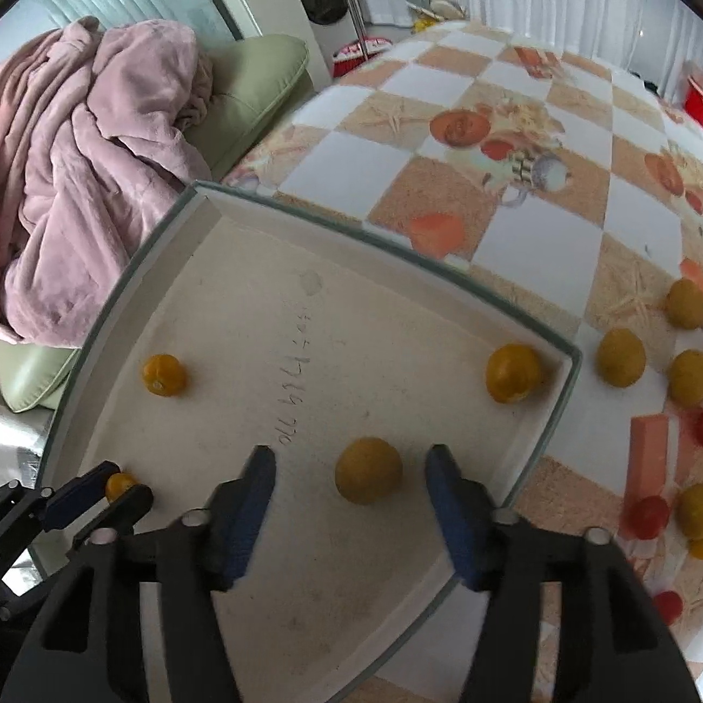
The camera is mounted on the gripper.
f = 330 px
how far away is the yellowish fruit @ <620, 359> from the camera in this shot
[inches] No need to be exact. approximately 4 in
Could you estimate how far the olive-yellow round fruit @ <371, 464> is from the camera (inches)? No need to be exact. approximately 4 in
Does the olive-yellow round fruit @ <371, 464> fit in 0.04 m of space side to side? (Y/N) Y
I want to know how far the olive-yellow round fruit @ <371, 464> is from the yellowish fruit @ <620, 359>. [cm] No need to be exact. approximately 11 cm
